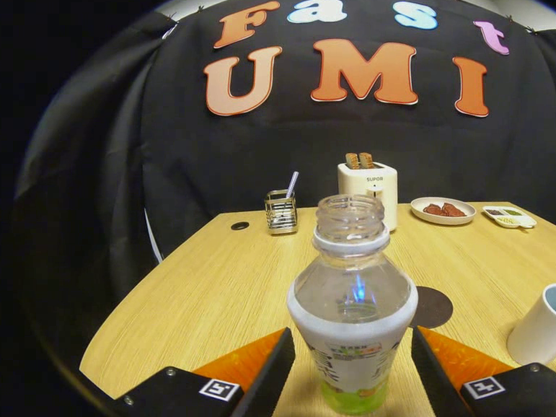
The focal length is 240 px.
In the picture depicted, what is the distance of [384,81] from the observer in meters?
0.638

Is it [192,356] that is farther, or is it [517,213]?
[517,213]

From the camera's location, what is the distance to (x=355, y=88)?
664mm

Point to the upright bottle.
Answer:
(352, 306)

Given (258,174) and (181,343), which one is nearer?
(181,343)

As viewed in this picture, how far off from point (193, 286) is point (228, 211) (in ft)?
1.607

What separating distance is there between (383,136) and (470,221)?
0.421 m

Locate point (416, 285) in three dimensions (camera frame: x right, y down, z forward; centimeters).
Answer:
(21.5, 14.0, 30.9)

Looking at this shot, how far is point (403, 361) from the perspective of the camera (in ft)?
0.584

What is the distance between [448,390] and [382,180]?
46.7 centimetres

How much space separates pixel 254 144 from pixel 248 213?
0.265m

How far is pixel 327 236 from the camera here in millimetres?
102

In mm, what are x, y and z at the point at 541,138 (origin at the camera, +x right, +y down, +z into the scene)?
(1132, -466, 521)

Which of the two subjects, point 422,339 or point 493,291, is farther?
point 493,291

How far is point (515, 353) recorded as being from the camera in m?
0.105

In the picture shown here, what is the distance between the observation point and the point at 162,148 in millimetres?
842

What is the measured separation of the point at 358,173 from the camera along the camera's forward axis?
1.548 feet

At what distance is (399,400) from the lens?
0.130m
